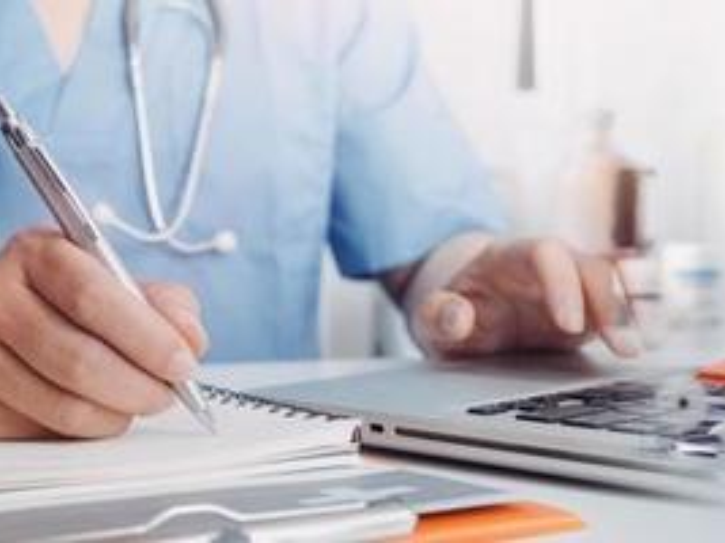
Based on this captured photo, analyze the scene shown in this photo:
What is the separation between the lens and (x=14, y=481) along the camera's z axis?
0.47 meters

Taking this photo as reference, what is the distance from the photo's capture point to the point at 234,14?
3.18 feet

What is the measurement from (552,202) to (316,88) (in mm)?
182

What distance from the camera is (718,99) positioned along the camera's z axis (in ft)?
3.07

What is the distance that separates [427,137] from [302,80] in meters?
0.10

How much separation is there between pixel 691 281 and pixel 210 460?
53 cm

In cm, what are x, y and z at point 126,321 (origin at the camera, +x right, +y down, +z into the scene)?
(-8, 2, 53)

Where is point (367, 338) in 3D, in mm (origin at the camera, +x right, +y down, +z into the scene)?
(4, 46, 1035)

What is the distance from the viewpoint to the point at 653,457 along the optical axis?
0.51 m

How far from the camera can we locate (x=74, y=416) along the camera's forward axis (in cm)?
54

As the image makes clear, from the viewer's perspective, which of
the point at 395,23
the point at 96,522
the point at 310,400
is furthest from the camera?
the point at 395,23

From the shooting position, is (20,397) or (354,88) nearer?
(20,397)

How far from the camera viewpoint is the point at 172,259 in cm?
92

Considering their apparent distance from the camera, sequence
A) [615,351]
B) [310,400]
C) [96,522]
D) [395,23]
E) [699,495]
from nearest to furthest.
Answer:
1. [96,522]
2. [699,495]
3. [310,400]
4. [615,351]
5. [395,23]

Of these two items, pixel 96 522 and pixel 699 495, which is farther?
pixel 699 495

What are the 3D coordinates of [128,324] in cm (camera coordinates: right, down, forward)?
(-8, 2, 53)

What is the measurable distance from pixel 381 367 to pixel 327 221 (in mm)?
231

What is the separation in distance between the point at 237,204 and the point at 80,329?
1.44 feet

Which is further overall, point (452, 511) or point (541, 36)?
point (541, 36)

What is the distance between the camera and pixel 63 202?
1.79 feet

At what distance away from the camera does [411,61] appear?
3.43 feet

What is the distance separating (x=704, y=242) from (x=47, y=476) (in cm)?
56

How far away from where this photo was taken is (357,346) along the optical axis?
1028mm
